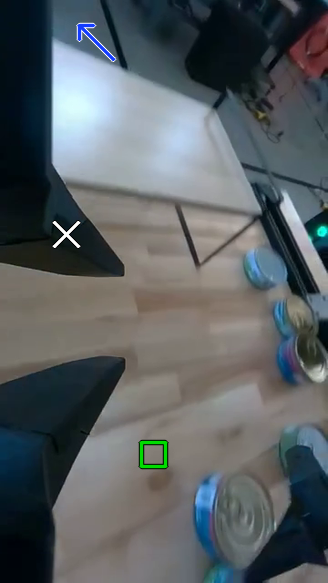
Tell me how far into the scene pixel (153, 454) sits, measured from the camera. 0.33 meters
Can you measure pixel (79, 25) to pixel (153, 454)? 3.09 meters
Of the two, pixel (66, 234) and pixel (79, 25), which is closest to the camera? Pixel (66, 234)
